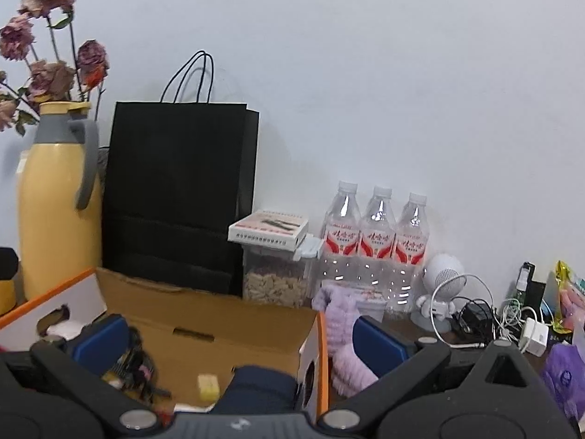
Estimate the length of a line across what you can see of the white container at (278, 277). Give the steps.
Real size ≈ 10.7 cm
Edge pixels: (244, 270), (314, 270)
Size in the image = 314 - 244 = 70 px
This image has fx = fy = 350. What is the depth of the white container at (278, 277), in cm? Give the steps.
Depth = focal length · real size / size in the image = 350 · 10.7 / 70 = 53.5 cm
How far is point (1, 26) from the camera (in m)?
0.689
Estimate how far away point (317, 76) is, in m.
0.555
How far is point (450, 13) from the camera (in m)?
0.458
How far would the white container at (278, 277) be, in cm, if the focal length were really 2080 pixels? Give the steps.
Depth = focal length · real size / size in the image = 2080 · 10.7 / 70 = 317.9 cm
